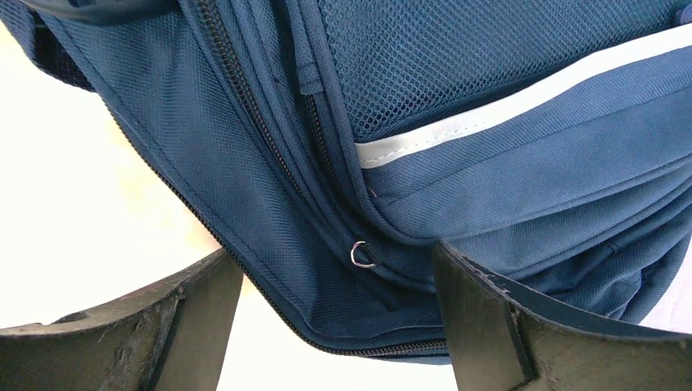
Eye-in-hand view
Operator: How far are the pincers' tips from the bag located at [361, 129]? Reply in plain English.
Robot: 0.061 m in a straight line.
